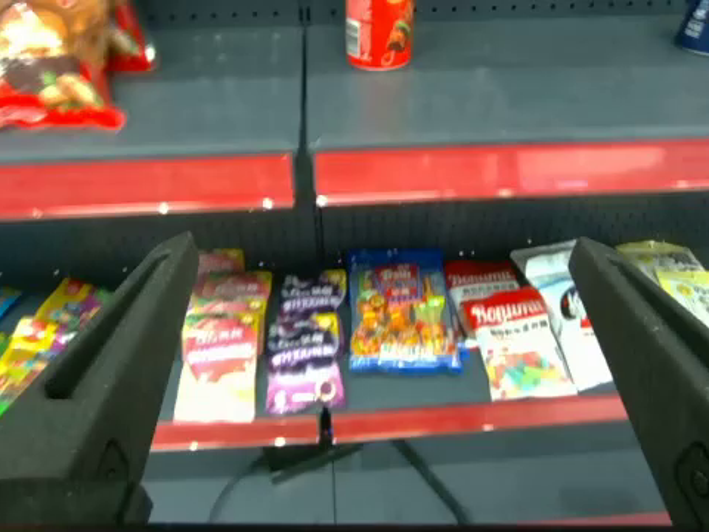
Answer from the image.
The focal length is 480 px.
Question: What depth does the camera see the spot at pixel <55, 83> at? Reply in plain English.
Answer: Approximately 40.9 cm.

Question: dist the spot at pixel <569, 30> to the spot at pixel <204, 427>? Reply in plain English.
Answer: Around 68.5 cm, point to point.

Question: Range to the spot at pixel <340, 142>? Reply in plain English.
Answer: Around 38.0 cm.

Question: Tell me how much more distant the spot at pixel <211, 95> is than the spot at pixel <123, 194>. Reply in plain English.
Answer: The spot at pixel <211, 95> sits 7.1 cm further back.

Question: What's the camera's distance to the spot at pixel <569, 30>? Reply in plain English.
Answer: Maybe 57.2 cm.

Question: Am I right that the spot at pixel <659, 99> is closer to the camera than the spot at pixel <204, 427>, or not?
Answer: yes

